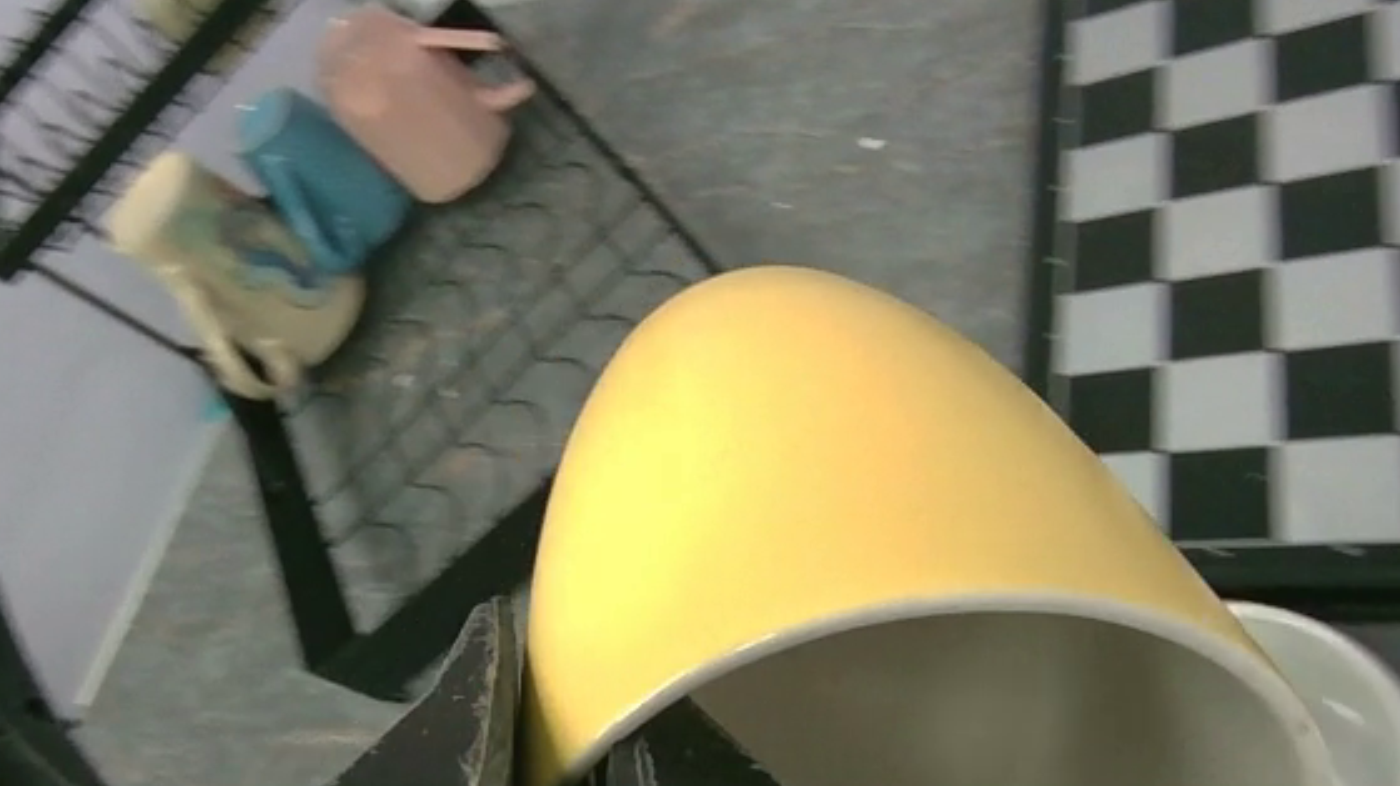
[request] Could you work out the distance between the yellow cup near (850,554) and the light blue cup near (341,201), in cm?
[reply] About 67.8 centimetres apart.
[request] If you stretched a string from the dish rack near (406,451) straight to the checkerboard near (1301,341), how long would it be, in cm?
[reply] Roughly 47.4 centimetres in a straight line.
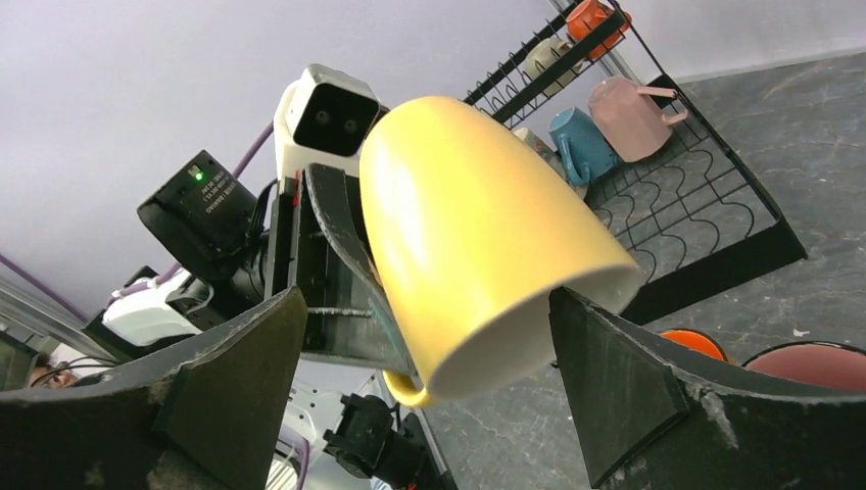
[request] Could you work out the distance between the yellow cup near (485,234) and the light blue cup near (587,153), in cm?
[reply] About 61.8 centimetres apart.
